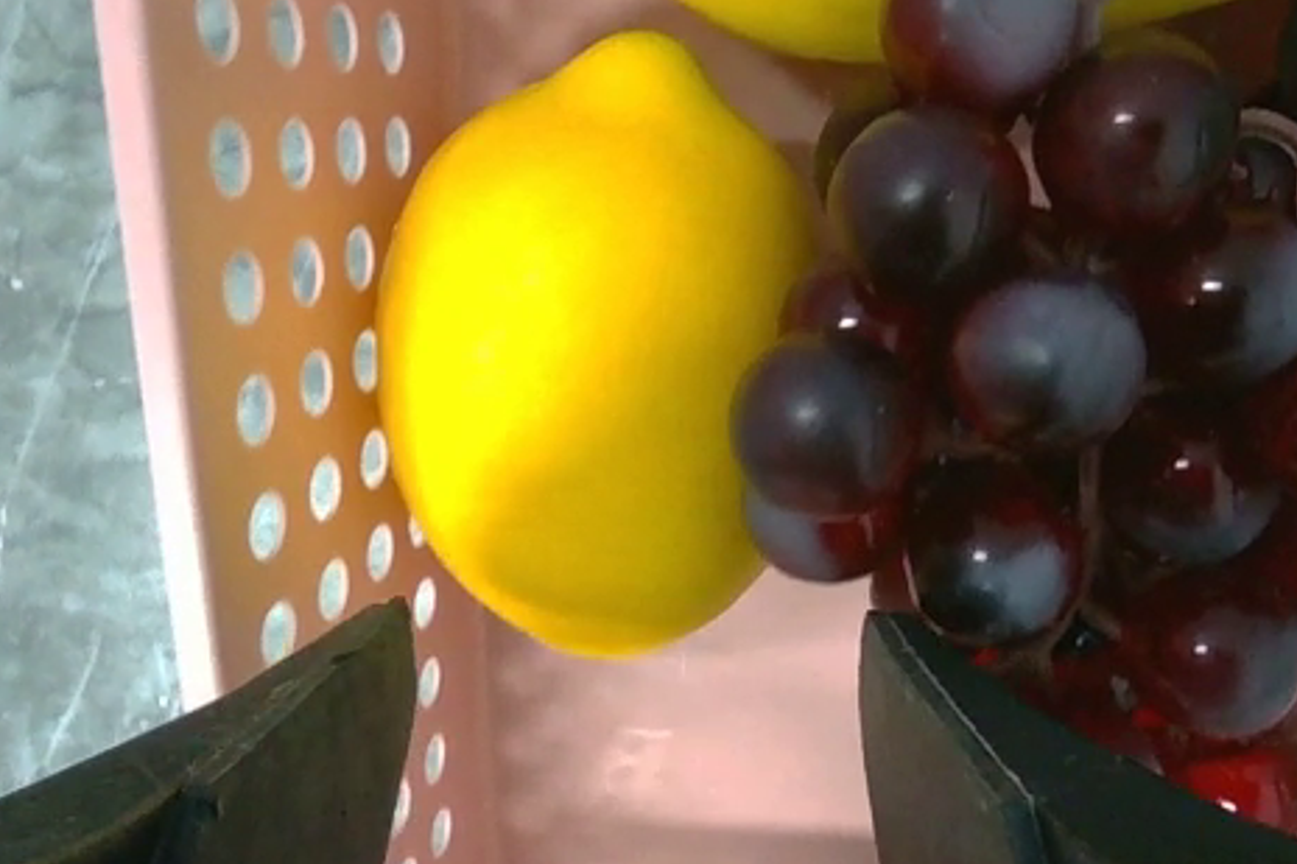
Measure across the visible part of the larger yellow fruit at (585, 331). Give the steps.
Real size ~ 8.3 cm
Edges: (537, 635), (634, 31)
Apparent size = sqrt((634 - 537)**2 + (635 - 31)**2) = 612 px
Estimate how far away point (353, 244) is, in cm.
17.3
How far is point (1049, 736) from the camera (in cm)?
9.9
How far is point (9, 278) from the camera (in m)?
0.22
